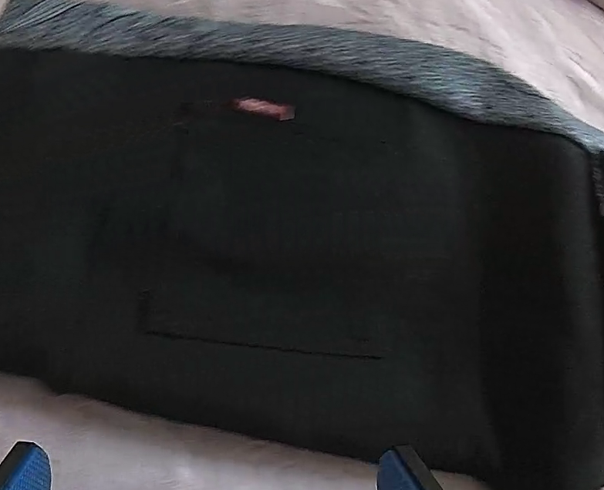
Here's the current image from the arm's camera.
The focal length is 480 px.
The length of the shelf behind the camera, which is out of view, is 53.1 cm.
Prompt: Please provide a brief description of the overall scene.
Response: A large black item that appears to be made of cloth, with a grey textured band along its upper edge and a small red tag, lies across a pale, soft-looking surface. The tips of two blue and black gripper fingers are visible at the bottom of the image.

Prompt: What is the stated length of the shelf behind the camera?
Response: The stated length of the shelf is 53.1 cm.

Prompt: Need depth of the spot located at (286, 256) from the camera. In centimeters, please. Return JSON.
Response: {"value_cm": 18.2}

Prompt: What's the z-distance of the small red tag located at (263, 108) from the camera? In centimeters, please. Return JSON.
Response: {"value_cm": 20.7}

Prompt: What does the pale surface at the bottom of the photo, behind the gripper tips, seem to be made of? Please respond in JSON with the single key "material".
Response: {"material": "fabric"}

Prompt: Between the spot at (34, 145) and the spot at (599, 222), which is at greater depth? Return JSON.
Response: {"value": "spot at (599, 222)"}

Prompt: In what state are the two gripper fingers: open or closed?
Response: Open, spread apart

